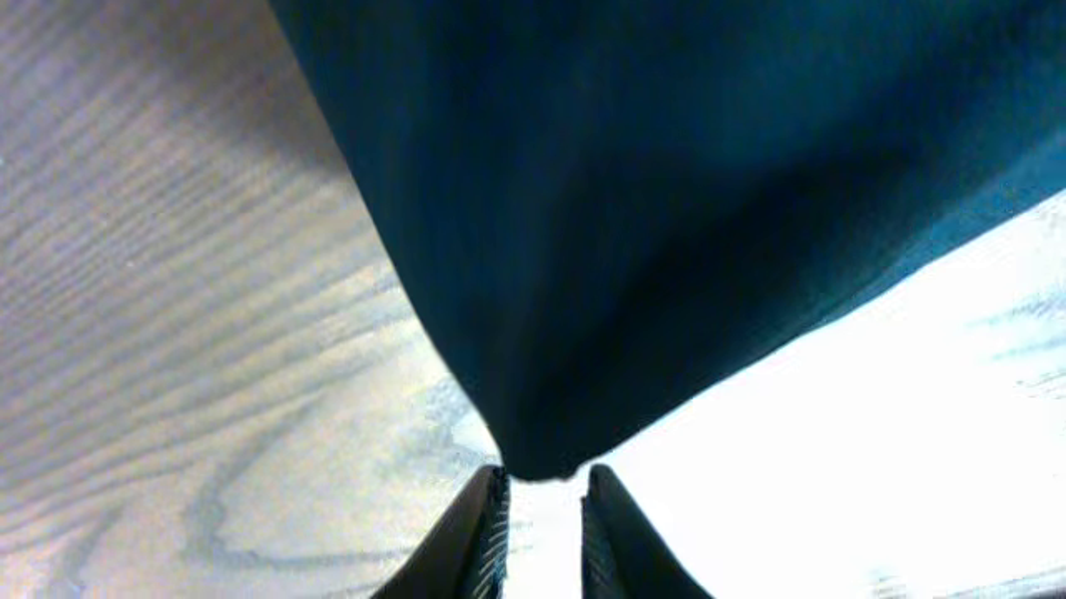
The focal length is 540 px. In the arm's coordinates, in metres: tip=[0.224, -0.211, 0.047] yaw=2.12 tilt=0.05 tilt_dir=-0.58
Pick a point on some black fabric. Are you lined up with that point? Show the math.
Black fabric: at (663, 173)
Spot straight below the gripper: (543, 327)
Gap right in the picture ~ 0.028 m
Gap up in the picture ~ 0.042 m
Picture right, in the arm's axes = (cos(yaw), sin(yaw)) = (cos(2.12), sin(2.12)) = (-0.522, 0.853)
Picture up, in the arm's axes = (-sin(yaw), cos(yaw)) = (-0.853, -0.522)
Move = gap right * picture right + gap up * picture up = 0.028 * (-0.522, 0.853) + 0.042 * (-0.853, -0.522) = (-0.050, 0.002) m
Goal = tip + move = (0.224, -0.211) + (-0.050, 0.002) = (0.174, -0.209) m
Distance to move = sqrt((-0.050)**2 + 0.002**2) = 0.050 m
Lined up (within 0.02 m)? 0.050 >= 0.02, so no
